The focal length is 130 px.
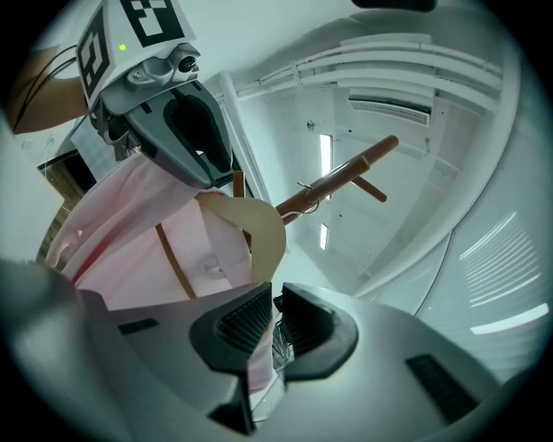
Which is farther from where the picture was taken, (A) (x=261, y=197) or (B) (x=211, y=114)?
(A) (x=261, y=197)

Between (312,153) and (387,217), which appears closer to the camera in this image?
(387,217)

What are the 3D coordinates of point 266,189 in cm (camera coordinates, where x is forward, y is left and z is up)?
(228.7, 19.0, 55.4)

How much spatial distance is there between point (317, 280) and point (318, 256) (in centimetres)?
62.3

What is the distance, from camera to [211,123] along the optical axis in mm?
115

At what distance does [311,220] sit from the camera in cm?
333.1

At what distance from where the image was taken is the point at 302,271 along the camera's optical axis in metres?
3.236

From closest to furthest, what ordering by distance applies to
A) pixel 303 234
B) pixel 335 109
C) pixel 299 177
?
pixel 335 109, pixel 299 177, pixel 303 234

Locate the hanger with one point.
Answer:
[258, 227]

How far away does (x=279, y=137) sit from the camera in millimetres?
1984

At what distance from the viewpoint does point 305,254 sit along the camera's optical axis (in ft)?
11.765

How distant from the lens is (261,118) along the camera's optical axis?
167.1 centimetres

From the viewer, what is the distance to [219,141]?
0.409 feet

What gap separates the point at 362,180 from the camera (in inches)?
7.24

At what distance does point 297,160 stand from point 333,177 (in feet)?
8.424

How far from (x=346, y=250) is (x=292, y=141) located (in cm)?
257.9

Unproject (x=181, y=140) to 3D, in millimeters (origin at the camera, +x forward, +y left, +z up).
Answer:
(85, 81, 67)

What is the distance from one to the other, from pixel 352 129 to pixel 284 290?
1.841m
